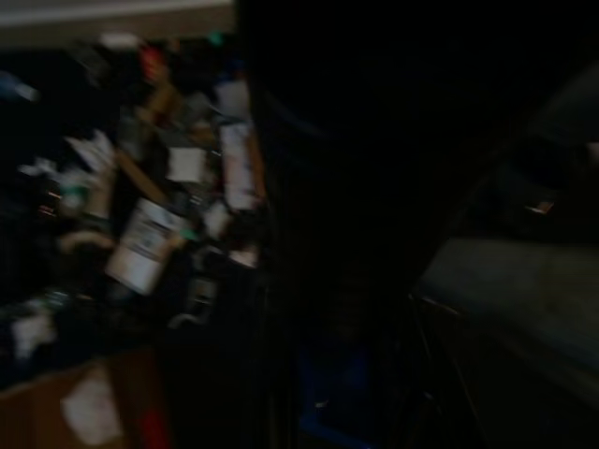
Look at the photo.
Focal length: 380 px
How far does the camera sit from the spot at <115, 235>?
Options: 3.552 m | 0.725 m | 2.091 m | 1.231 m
0.725 m
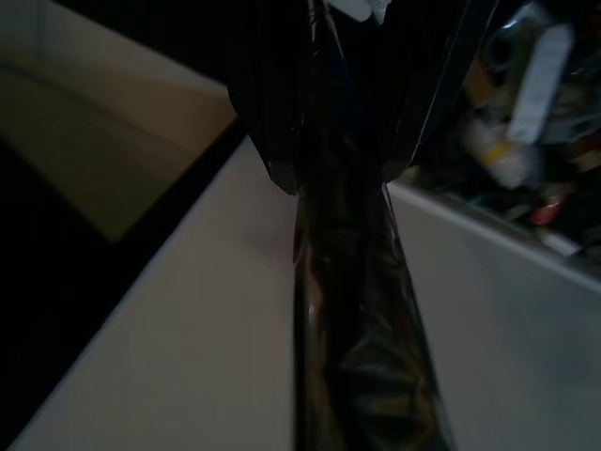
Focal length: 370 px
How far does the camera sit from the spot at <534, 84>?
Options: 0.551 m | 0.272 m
0.551 m
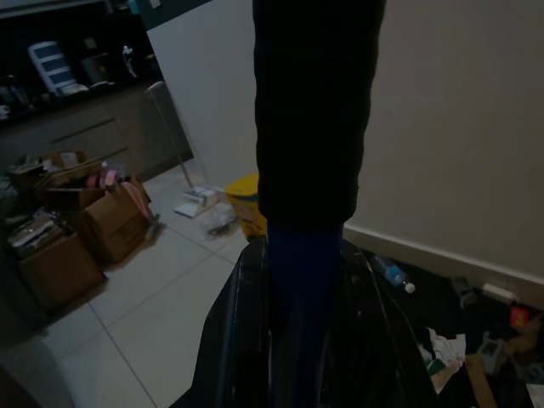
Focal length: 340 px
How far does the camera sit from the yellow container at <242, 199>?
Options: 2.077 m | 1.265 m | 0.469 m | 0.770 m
1.265 m
